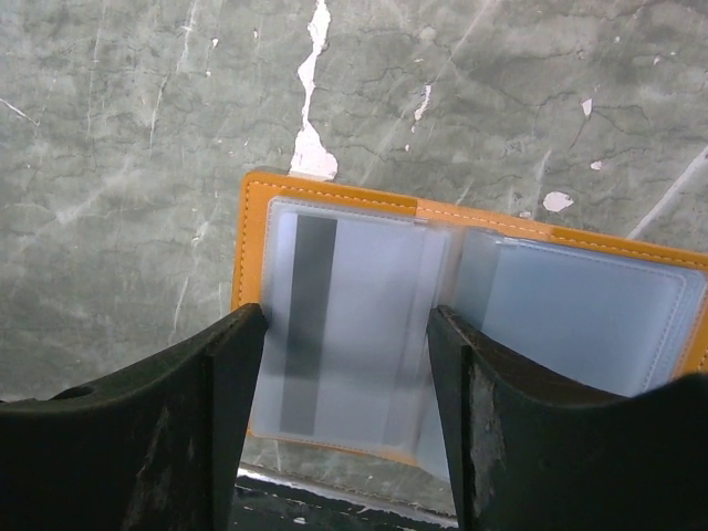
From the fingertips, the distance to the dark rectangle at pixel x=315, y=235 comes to 1.2 inches.
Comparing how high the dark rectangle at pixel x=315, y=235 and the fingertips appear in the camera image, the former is higher.
